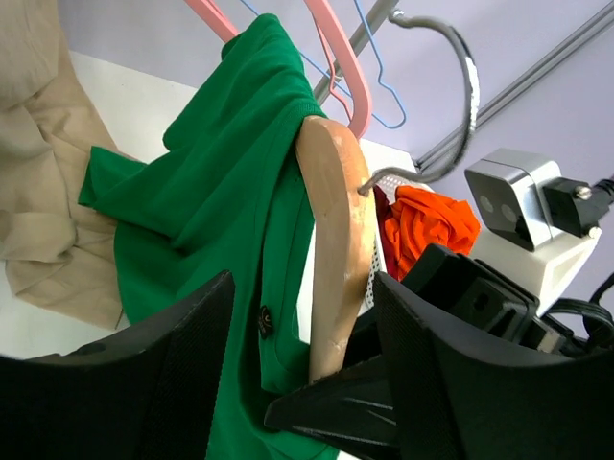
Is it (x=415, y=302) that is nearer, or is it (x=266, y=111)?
(x=415, y=302)

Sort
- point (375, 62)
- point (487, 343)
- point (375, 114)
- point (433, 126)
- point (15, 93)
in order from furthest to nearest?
point (433, 126) > point (375, 114) > point (375, 62) > point (15, 93) > point (487, 343)

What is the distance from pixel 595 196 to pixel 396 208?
0.543 meters

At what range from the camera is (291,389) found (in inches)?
7.66

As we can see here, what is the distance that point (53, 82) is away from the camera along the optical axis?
51.9 cm

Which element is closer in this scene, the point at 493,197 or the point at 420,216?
the point at 493,197

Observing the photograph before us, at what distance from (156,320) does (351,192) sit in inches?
3.19

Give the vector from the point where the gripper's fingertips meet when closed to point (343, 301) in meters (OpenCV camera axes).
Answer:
(0.016, 0.008, 0.001)

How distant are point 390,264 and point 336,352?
1.678ft

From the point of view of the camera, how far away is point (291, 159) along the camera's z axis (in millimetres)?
208

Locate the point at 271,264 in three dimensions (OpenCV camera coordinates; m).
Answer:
(-0.020, 0.018, 0.209)

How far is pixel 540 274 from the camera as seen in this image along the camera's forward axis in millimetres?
167

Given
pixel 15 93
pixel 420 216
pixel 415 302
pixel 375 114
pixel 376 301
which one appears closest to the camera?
pixel 415 302

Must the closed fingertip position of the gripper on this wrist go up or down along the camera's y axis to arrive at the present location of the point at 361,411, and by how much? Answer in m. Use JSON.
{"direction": "down", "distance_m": 0.062}

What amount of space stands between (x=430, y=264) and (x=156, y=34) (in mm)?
635

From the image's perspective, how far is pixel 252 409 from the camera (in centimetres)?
20.5

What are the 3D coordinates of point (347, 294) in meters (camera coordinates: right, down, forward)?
(0.016, 0.024, 0.148)

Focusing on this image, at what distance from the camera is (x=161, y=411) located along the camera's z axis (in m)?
0.074

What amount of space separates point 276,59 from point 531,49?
32.89 inches

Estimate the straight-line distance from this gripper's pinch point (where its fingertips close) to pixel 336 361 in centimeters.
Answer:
4.8

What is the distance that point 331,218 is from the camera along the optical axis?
156 millimetres

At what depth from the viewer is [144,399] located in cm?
6.7

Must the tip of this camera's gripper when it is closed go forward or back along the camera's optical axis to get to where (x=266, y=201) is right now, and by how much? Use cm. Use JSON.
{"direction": "forward", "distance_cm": 6.1}

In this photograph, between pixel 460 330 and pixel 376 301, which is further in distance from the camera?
pixel 376 301

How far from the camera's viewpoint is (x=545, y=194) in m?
0.162

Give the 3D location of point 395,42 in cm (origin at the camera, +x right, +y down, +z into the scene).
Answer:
(17.3, -38.0, 73.8)

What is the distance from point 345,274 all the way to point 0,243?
43.7 cm
